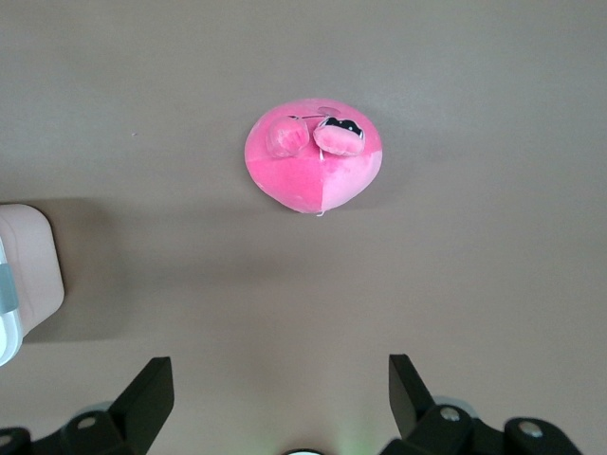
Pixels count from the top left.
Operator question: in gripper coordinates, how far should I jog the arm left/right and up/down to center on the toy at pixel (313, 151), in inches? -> right by 0.9; up by 4.7
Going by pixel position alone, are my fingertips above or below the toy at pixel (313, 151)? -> below
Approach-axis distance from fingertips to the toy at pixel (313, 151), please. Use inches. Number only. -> 10.8
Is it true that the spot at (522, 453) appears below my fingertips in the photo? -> yes
